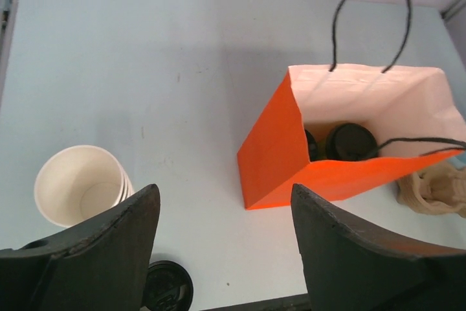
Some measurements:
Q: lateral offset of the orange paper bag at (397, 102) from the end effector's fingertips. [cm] right 25.5 cm
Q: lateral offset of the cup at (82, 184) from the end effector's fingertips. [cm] left 18.9 cm
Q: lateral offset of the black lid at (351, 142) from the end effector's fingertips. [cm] right 19.6 cm
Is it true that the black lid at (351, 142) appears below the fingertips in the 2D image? no
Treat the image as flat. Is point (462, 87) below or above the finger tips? above
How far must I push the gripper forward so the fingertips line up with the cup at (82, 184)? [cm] 12.2 cm
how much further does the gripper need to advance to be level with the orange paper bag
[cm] 24.2 cm
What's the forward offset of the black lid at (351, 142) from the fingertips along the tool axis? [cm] 21.3 cm
